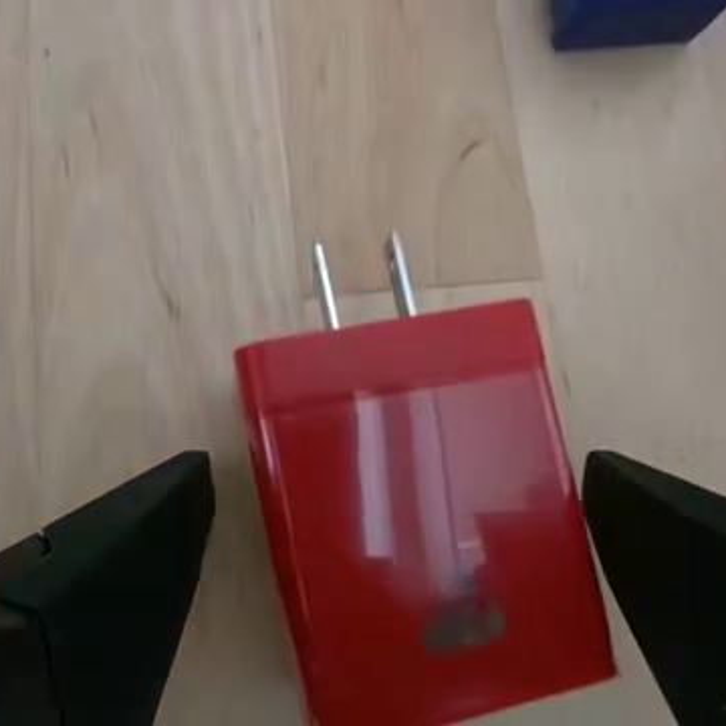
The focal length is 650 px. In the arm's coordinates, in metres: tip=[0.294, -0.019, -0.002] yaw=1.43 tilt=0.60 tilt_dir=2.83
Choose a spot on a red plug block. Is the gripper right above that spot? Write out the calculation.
Red plug block: pixel (420, 505)
Going straight down, the gripper lands at: (396, 474)
Offset right in the picture ≈ -0.002 m
Offset up in the picture ≈ -0.006 m
Picture right, in the arm's axes = (cos(yaw), sin(yaw)) = (cos(1.43), sin(1.43)) = (0.140, 0.990)
Picture up, in the arm's axes = (-sin(yaw), cos(yaw)) = (-0.990, 0.140)
Move = offset right · picture right + offset up · picture up = -0.002 · (0.140, 0.990) + (-0.006) · (-0.990, 0.140) = (0.006, -0.003) m
Target = tip + move = (0.294, -0.019) + (0.006, -0.003) = (0.300, -0.022) m
Distance to move = √(0.006² + (-0.003)²) = 0.007 m
Lined up (within 0.02 m)? 0.007 < 0.02, so yes
